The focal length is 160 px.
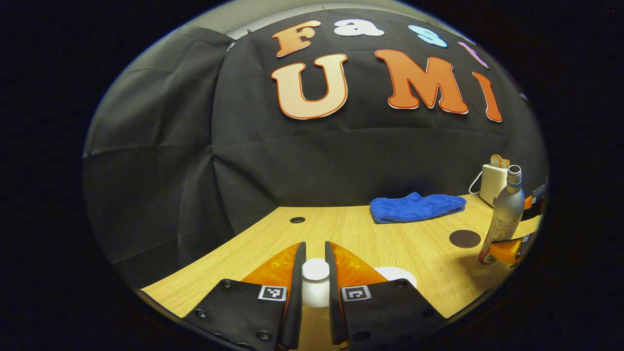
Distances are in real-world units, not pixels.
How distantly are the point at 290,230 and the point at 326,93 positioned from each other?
1.819 feet

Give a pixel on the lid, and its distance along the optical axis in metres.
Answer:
(315,269), 0.094 metres

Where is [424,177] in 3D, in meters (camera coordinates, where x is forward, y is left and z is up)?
(0.494, -0.434, 0.006)

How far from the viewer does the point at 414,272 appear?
0.191 m

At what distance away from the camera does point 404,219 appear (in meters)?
0.398

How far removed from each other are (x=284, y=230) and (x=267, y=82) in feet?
2.205

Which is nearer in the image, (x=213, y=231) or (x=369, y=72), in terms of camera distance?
(x=369, y=72)

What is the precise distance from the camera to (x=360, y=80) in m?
0.442

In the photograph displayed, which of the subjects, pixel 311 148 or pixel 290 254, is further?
pixel 311 148

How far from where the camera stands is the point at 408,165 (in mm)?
500

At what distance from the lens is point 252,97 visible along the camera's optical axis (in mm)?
561

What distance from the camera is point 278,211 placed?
642 mm

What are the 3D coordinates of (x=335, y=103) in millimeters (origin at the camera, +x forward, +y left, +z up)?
(499, -80, 310)

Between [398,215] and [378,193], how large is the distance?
0.558 feet

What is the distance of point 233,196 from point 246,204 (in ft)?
0.249

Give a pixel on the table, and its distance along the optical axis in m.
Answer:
(365,234), 0.387 m

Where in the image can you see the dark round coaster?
[465,239]

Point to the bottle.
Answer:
(504, 214)

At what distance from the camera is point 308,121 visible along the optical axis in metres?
0.548

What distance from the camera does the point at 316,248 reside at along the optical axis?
1.146ft

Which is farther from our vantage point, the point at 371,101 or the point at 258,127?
the point at 258,127
